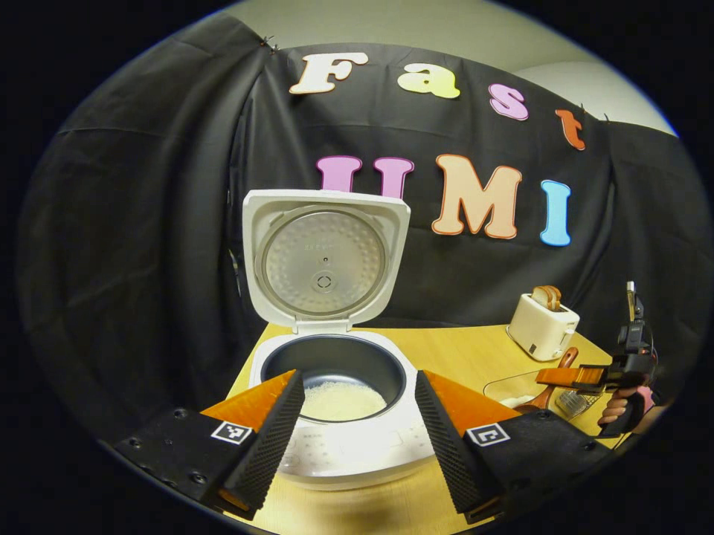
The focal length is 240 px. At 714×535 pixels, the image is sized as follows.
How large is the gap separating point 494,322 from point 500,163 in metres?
0.670

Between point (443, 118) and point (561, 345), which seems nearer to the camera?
point (561, 345)

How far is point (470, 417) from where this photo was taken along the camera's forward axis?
76 millimetres

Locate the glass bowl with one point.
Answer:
(512, 386)

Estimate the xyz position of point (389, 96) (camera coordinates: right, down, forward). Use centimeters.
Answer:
(10.4, -67.2, 61.1)

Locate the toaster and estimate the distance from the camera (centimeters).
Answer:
(542, 323), 48.3 centimeters

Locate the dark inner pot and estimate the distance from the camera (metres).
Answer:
[341,401], 0.330 metres

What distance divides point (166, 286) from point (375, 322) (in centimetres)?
67.7

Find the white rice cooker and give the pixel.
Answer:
[364,446]

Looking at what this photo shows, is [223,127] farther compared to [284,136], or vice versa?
[284,136]

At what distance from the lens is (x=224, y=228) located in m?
0.654

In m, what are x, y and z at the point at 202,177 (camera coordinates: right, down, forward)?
(-0.442, -0.294, 0.528)

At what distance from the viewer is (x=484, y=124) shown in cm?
60.2

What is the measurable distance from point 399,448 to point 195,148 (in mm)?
805

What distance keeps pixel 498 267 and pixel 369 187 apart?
54.7cm

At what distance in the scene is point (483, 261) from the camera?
2.428 feet

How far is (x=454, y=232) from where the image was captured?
2.332 ft

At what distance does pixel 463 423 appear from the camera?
72mm

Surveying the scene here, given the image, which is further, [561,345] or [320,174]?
[320,174]

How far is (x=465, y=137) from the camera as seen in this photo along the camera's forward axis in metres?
0.626

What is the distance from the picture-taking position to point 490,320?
30.99 inches
